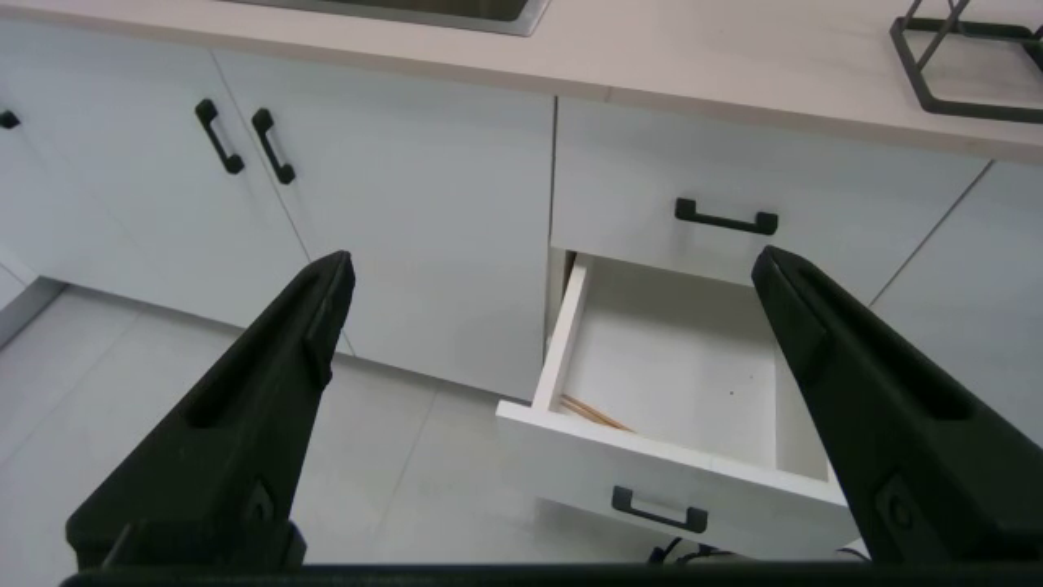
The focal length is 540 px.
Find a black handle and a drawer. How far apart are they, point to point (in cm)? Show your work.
Black handle: pixel (766, 220), depth ~ 54.7 cm
Drawer: pixel (859, 196), depth ~ 50.9 cm
Offset across the image ~ 7.4 cm
Depth offset = 54.7 - 50.9 = 3.8 cm
Distance = sqrt(offset across the image**2 + depth offset**2) = sqrt(7.4**2 + 3.8**2) = 8.3 cm
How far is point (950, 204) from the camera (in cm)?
49.3
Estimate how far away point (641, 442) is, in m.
0.502
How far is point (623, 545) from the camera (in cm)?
92.7
